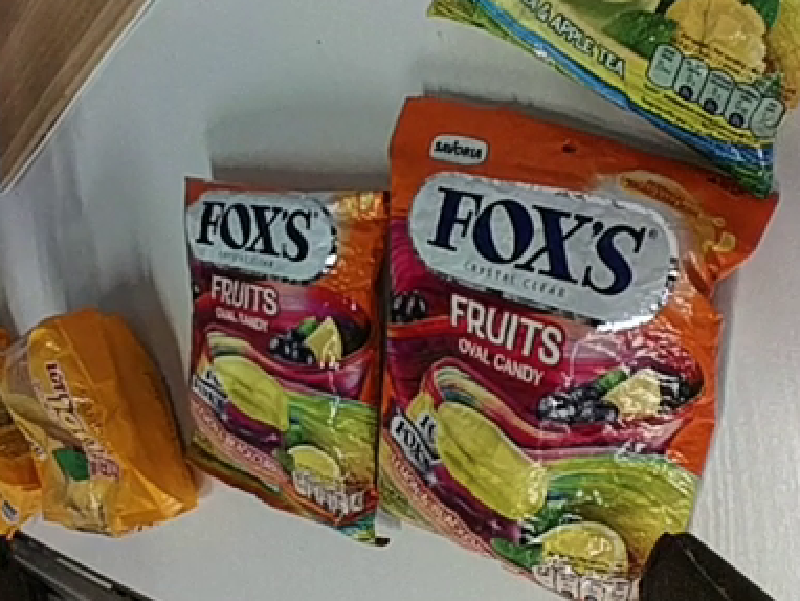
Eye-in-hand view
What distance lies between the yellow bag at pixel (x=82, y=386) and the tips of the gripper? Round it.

Something like 31 centimeters.

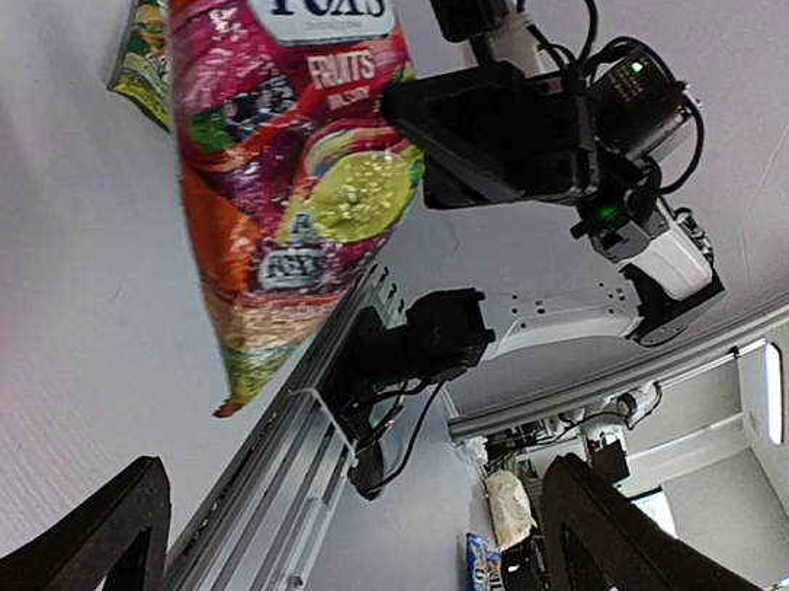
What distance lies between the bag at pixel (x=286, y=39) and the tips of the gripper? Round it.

Something like 12 centimeters.

